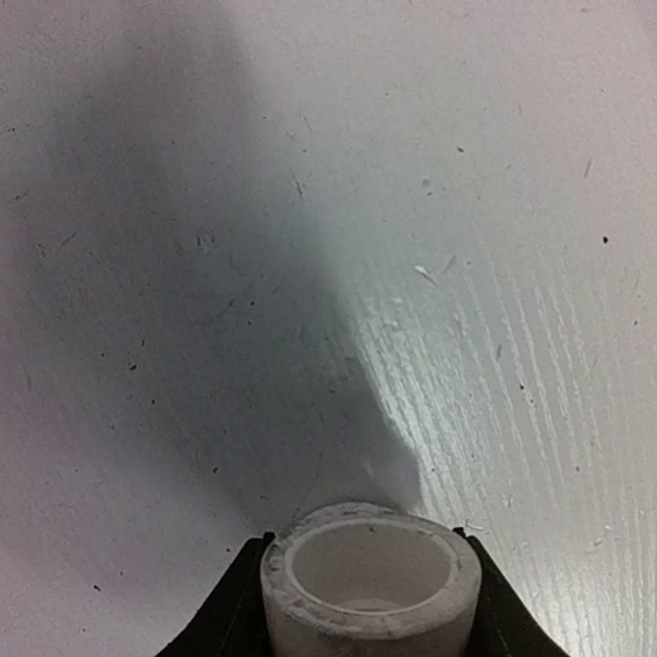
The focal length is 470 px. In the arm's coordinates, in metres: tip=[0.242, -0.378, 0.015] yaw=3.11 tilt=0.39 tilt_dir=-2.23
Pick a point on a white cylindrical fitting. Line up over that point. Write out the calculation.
White cylindrical fitting: at (366, 581)
Spot straight below the gripper: (369, 555)
Gap right in the image ≈ -0.003 m
Gap up in the image ≈ 0.000 m
Image right, in the arm's axes = (cos(yaw), sin(yaw)) = (cos(3.11), sin(3.11)) = (-1.000, 0.032)
Image up, in the arm's axes = (-sin(yaw), cos(yaw)) = (-0.032, -1.000)
Move = gap right × image right + gap up × image up = -0.003 × (-1.000, 0.032) + 0.000 × (-0.032, -1.000) = (0.003, 0.000) m
New position = tip + move = (0.242, -0.378) + (0.003, 0.000) = (0.245, -0.378) m
Distance to move = √(0.003² + 0.000²) = 0.003 m
Lined up to begin with (within 0.02 m)? 0.003 < 0.02, so yes
